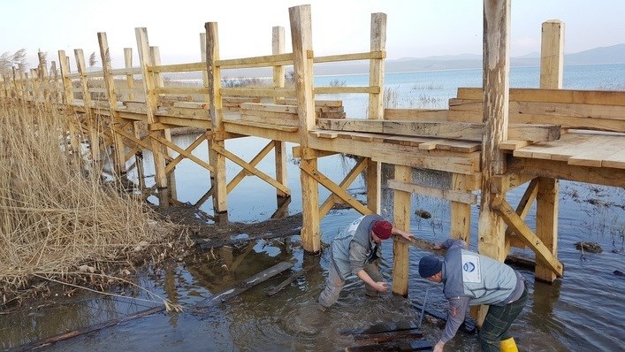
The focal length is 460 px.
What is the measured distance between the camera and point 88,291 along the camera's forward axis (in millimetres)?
6613

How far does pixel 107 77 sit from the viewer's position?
1258 cm

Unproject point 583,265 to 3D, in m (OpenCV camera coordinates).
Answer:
(4.05, 1.34, 6.86)

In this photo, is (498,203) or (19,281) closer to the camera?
(498,203)

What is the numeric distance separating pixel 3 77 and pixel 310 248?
6.82 m

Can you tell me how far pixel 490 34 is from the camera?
170 inches

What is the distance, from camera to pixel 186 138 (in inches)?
829

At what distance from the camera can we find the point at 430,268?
4105 mm

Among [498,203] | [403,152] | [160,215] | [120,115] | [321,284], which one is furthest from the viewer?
[120,115]

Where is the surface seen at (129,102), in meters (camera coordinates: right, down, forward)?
(-5.02, -2.02, 12.57)

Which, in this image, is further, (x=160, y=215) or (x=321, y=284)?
(x=160, y=215)

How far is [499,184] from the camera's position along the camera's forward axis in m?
4.52

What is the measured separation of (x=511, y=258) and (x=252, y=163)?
560 centimetres

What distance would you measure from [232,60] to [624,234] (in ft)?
24.5

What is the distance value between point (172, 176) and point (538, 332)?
11.3m

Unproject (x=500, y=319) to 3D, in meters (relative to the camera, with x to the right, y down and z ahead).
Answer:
(1.78, 1.36, 4.34)

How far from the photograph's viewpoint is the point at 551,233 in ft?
19.3

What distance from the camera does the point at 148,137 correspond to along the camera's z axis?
1630 cm

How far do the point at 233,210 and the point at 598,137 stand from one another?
7.66 meters

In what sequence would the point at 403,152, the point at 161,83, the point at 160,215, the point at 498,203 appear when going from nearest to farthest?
the point at 498,203
the point at 403,152
the point at 160,215
the point at 161,83

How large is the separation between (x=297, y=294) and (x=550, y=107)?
394 centimetres

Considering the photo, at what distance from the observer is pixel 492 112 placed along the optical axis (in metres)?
4.43
